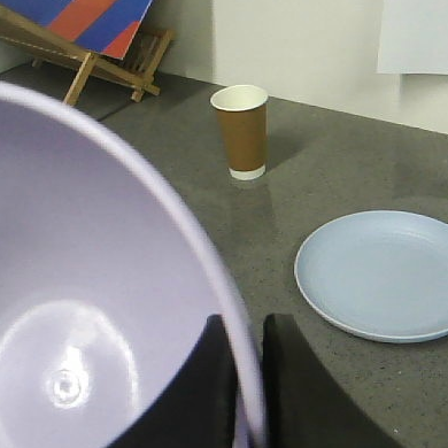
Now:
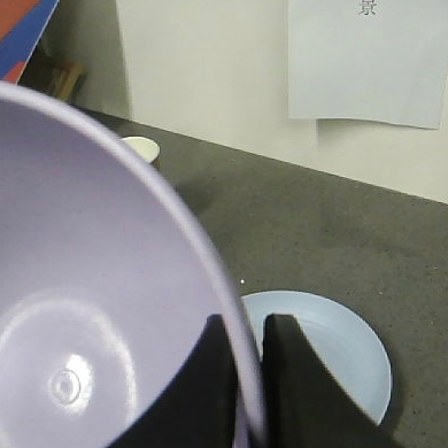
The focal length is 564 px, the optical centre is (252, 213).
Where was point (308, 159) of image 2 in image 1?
[387, 113]
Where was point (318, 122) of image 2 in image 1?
[403, 77]
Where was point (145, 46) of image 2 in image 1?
[236, 12]
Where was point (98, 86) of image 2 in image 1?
[184, 52]
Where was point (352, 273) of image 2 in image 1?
[440, 203]
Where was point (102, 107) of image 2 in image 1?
[185, 71]
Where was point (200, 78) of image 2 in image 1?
[287, 41]
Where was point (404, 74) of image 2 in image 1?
out of view
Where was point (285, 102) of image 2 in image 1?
[369, 61]
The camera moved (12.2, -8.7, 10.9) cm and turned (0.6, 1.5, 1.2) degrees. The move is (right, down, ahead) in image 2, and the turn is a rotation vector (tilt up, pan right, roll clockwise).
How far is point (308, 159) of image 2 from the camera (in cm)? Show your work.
In image 1: (387, 113)
Lens distortion: small
With the camera's turn undone = (387, 113) rotated by (-0.6, -1.5, -1.2) degrees = (369, 117)
Disparity in x = 369 − 308 = 61 px
Pixels from centre = 369 − 252 = 117 px
Depth = (focal length × move right − pixels from centre × move ahead) ÷ disparity = (564 × 12.2 − 117 × 10.9) ÷ 61 = (6880.8 − 1275.3) ÷ 61 = 5605.5 ÷ 61 = 91.9 cm
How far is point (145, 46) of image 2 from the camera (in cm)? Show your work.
In image 1: (236, 12)
Lens distortion: small
With the camera's turn undone = (236, 12) rotated by (-0.6, -1.5, -1.2) degrees = (217, 19)
Disparity in x = 217 − 145 = 72 px
Pixels from centre = 217 − 252 = -35 px
Depth = (focal length × move right − pixels from centre × move ahead) ÷ disparity = (564 × 12.2 − (-35) × 10.9) ÷ 72 = (6880.8 − (-381.5)) ÷ 72 = 7262.3 ÷ 72 = 100.9 cm
